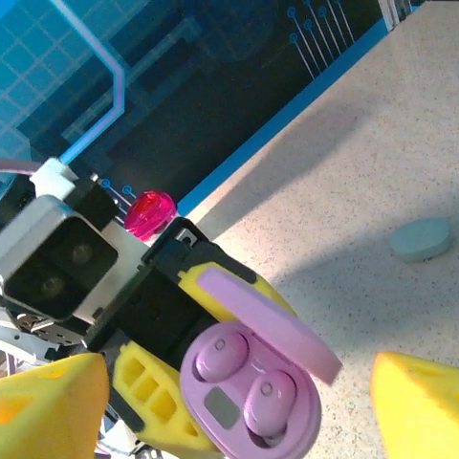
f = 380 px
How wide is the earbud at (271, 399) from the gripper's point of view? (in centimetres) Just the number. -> 1.5
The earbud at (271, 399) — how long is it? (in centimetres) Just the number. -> 2.1
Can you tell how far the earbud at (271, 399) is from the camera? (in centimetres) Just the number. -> 12.5
